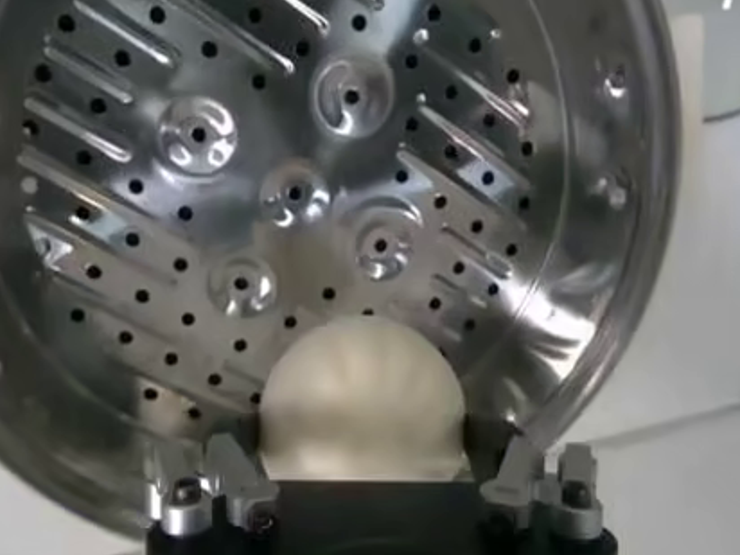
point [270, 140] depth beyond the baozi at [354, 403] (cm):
4.5
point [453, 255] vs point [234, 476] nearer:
point [234, 476]
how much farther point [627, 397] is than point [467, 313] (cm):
25.2
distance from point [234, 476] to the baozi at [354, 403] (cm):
7.7
